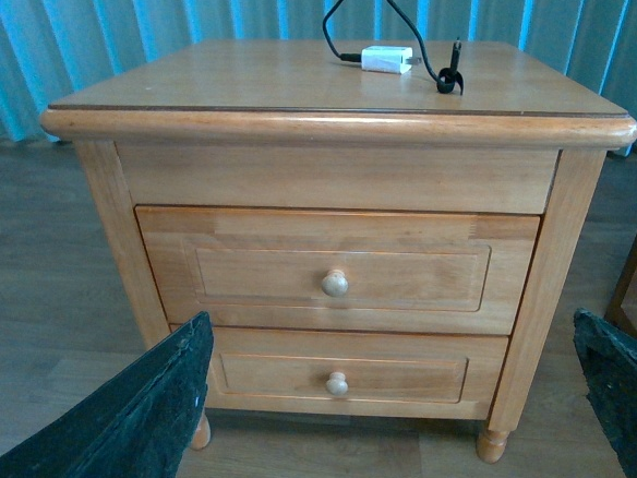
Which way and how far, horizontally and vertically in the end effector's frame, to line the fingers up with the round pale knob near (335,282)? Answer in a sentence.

The sideways and vertical offset from the gripper's axis to the round pale knob near (335,282) is 2.2 cm left and 18.0 cm down.

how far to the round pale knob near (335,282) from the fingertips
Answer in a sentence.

From the fingertips, the distance to the round pale knob near (335,282) comes to 31.0 cm.

